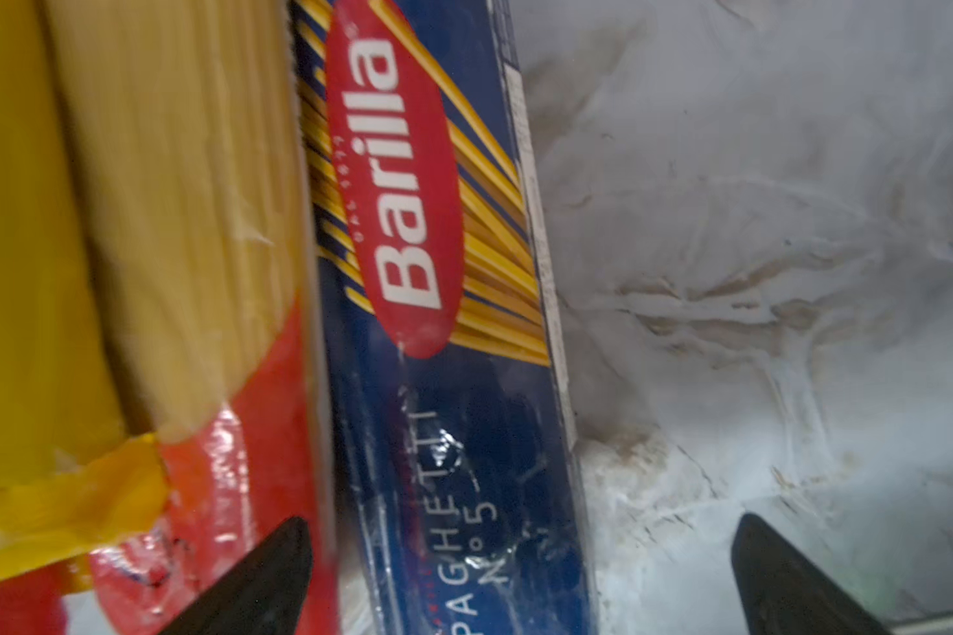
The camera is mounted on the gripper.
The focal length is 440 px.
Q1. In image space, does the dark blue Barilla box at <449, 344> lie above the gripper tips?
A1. yes

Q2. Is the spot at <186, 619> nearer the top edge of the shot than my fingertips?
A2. no

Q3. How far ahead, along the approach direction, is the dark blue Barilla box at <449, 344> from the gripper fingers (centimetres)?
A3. 2.9

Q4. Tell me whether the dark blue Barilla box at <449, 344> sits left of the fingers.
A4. yes

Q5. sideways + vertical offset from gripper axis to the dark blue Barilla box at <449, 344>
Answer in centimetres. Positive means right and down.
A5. -1.7, -2.9

